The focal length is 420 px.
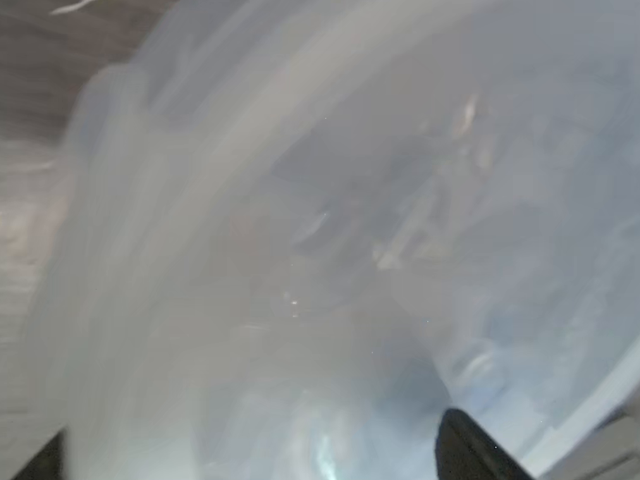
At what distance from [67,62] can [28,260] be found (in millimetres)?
61

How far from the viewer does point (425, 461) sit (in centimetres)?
11.9

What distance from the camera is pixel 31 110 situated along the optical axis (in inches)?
4.02

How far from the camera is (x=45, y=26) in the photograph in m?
0.094

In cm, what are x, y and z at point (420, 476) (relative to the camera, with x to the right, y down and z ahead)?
(2.4, 5.6, 11.9)

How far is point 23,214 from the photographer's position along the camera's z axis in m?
0.115

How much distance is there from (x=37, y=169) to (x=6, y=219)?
18mm

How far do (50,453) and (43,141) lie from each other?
0.247 ft

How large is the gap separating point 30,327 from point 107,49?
0.302 ft

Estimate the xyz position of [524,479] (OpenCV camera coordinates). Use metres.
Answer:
(0.034, 0.037, 0.082)

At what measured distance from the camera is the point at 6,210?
0.112 meters

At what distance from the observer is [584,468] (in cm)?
45.0

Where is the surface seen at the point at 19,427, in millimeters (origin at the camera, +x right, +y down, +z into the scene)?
(-115, 67, 154)

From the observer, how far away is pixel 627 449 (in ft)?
1.558

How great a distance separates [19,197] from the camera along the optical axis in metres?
0.112

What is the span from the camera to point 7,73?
95 mm
